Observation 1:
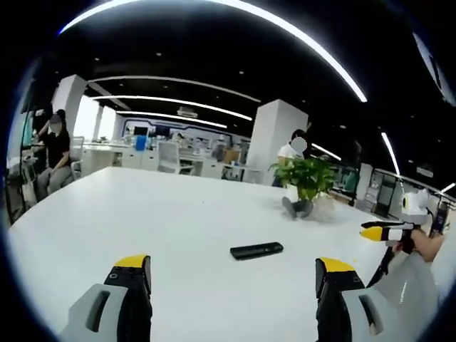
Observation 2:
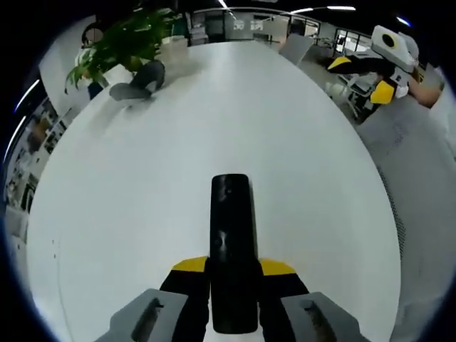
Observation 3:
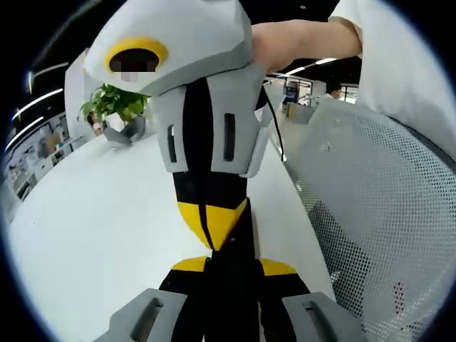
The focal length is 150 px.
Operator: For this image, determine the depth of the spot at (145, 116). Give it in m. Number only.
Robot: 0.44
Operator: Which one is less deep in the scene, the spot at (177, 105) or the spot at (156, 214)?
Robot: spot at (177, 105)
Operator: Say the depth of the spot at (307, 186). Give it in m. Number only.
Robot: 0.25
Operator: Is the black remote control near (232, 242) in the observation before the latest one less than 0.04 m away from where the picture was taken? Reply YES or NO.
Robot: NO
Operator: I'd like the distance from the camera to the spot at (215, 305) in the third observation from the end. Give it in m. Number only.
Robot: 0.18
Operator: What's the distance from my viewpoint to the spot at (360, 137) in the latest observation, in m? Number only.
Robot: 0.16
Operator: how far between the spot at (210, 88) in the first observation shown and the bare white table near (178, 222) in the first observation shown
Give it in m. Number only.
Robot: 3.69
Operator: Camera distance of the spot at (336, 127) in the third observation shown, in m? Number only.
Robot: 0.20
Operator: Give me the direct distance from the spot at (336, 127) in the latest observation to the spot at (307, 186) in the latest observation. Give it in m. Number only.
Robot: 0.12
